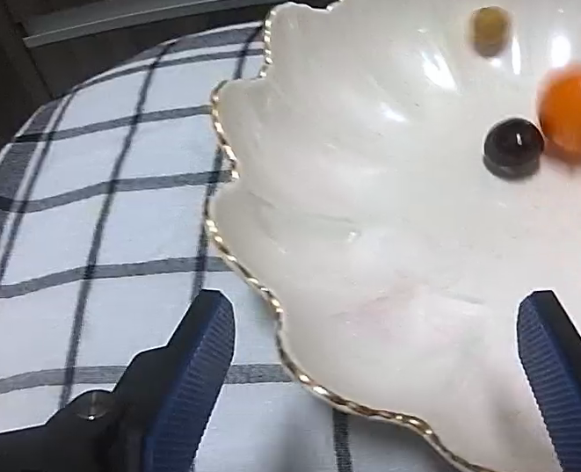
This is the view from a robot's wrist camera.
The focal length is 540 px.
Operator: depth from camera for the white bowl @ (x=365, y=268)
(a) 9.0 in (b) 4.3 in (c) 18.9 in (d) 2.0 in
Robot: (a) 9.0 in
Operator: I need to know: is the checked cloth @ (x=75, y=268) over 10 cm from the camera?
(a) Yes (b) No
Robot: (a) Yes
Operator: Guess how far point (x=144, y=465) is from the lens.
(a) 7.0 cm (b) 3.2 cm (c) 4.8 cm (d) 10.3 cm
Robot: (a) 7.0 cm
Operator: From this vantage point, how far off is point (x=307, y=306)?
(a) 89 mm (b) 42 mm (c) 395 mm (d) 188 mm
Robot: (d) 188 mm
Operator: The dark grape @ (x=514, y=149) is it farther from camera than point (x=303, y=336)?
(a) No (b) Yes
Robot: (b) Yes
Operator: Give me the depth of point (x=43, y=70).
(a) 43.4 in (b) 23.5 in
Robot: (b) 23.5 in
